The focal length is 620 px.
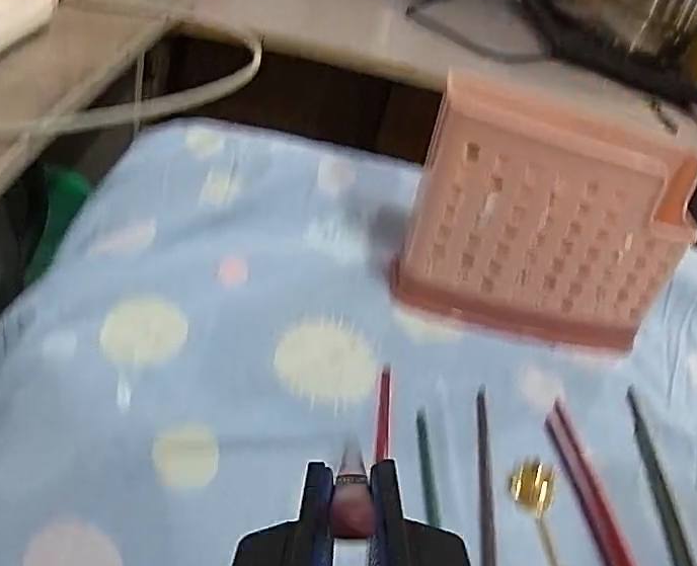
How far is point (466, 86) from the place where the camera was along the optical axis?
368 millimetres

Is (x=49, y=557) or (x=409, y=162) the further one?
(x=409, y=162)

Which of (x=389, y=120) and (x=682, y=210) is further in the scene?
(x=389, y=120)

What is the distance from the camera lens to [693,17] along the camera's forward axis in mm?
782

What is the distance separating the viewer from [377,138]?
0.838m

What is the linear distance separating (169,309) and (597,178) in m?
0.264

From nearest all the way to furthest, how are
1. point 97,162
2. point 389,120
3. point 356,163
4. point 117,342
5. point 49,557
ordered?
1. point 49,557
2. point 117,342
3. point 356,163
4. point 97,162
5. point 389,120

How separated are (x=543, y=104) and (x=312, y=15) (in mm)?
446

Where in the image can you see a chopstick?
(355, 508)

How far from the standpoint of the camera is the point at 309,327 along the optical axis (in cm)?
37.8

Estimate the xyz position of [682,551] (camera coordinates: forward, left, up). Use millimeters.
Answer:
(302, -196, -154)

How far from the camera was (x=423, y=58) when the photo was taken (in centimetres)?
69.8

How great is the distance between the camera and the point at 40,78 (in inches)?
16.87

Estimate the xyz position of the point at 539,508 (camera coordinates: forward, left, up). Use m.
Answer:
(0.313, -0.104, -0.122)

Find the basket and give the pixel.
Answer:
(541, 226)

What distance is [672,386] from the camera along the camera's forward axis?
1.336 ft

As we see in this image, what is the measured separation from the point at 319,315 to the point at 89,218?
18.2 centimetres

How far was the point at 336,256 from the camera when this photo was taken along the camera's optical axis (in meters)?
0.434

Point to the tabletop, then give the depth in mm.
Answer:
[187, 266], 390 mm

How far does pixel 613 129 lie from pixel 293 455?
288mm

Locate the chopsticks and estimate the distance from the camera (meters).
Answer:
(593, 521), 0.311 meters
